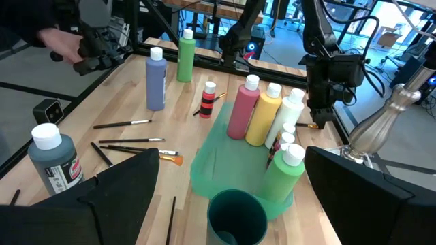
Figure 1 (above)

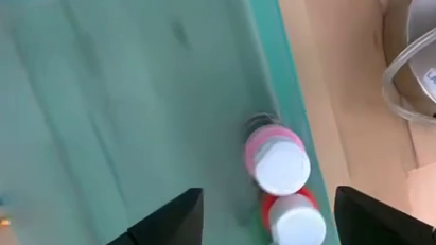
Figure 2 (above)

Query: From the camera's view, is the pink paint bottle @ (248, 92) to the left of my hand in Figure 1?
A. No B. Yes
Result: A.
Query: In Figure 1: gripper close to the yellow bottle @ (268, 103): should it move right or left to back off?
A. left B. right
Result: A.
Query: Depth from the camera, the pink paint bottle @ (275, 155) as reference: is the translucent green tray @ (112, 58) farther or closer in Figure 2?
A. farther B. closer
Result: A.
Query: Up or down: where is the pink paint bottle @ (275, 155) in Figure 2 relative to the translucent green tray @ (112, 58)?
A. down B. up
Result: A.
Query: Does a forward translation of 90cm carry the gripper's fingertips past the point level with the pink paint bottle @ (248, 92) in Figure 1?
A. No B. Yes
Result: B.
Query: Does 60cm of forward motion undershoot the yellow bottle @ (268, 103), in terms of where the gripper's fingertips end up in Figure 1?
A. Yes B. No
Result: B.
